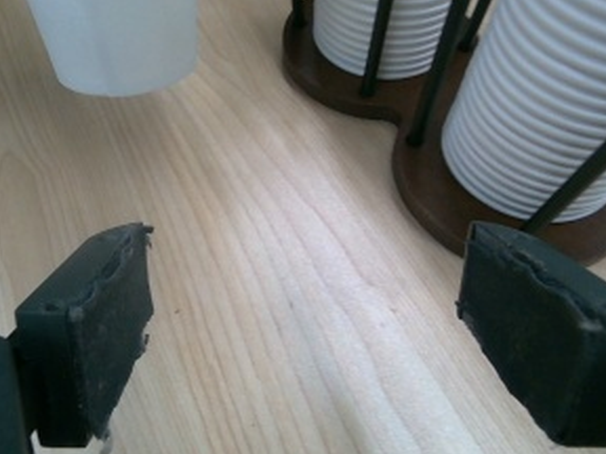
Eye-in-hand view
Checking the surface at (485, 230) against the surface at (144, 45), the farther from the camera turns out to be the surface at (144, 45).
Along the camera's viewing axis, the held cup seen at (112, 28) is 14.4 centimetres out.
The camera is separated from the surface at (426, 223) by 20.3 centimetres.
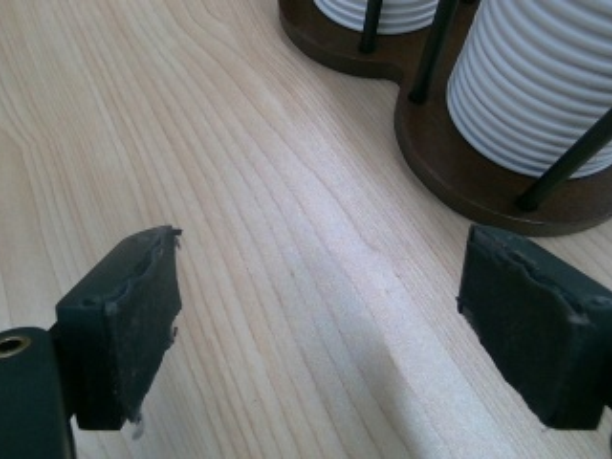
Checking the surface at (391, 125) against the surface at (509, 197), the farther from the camera turns out to be the surface at (391, 125).
Along the camera's viewing axis, the dark brown two-well stand seen at (456, 167) is 17.2 centimetres out.
The camera is separated from the surface at (150, 171) by 18.4 centimetres.
